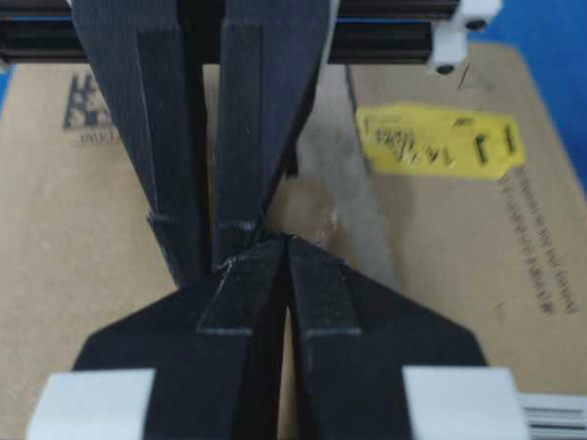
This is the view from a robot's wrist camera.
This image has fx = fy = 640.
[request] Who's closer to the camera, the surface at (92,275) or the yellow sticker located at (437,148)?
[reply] It's the surface at (92,275).
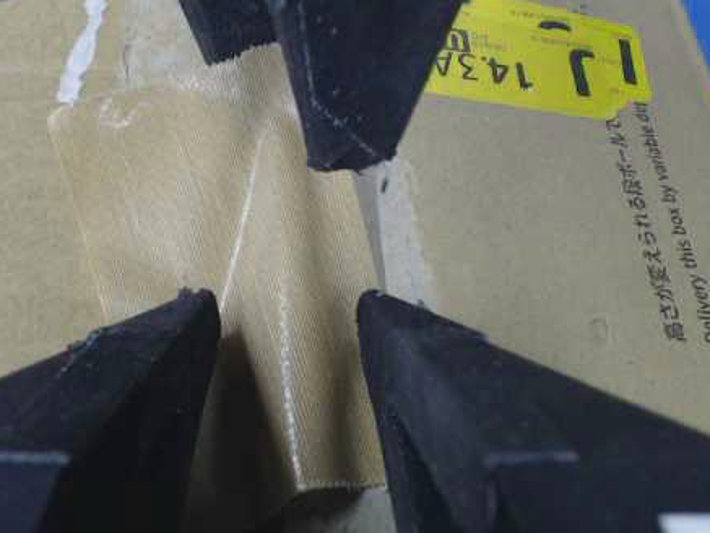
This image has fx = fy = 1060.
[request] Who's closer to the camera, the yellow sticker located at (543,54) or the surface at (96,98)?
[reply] It's the surface at (96,98).
